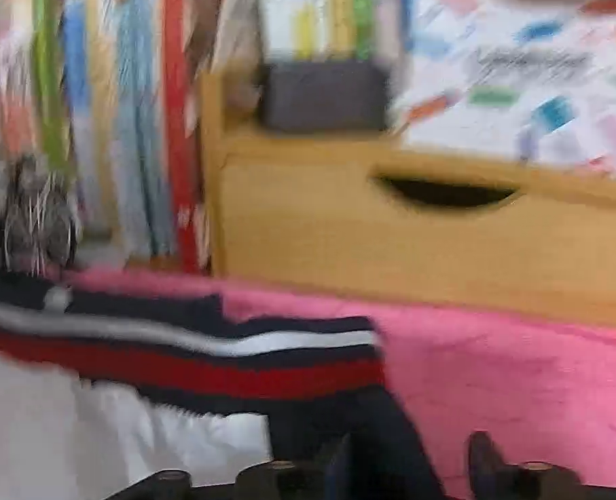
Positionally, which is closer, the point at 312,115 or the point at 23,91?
the point at 312,115

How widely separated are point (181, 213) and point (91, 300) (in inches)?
3.36

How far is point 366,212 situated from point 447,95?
2.81 inches

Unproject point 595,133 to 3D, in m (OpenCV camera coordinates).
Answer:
(0.137, -0.062, 0.218)

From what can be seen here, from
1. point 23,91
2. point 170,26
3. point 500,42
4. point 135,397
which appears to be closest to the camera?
point 135,397

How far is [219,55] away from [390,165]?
11.8 cm

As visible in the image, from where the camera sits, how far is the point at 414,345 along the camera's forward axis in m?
0.23

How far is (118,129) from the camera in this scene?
1.052 feet

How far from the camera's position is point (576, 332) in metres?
0.23

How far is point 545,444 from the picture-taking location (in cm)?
17.4

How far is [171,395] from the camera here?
6.92 inches

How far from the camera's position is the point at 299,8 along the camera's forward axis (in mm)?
292

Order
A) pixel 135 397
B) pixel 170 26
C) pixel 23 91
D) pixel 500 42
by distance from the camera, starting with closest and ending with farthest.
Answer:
pixel 135 397 → pixel 500 42 → pixel 170 26 → pixel 23 91

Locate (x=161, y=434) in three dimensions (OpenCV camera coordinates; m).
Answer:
(-0.050, 0.058, 0.156)

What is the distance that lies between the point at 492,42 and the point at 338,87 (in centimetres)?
8.2

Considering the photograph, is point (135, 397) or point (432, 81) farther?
point (432, 81)

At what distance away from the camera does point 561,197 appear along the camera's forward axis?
9.02 inches

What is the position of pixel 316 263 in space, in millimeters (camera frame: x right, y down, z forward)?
(4, 7, 268)

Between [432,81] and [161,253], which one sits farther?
[161,253]

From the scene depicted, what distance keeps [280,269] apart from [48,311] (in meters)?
0.12

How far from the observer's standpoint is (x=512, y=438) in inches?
7.02

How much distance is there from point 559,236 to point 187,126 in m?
0.21

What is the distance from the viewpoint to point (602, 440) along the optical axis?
0.561ft
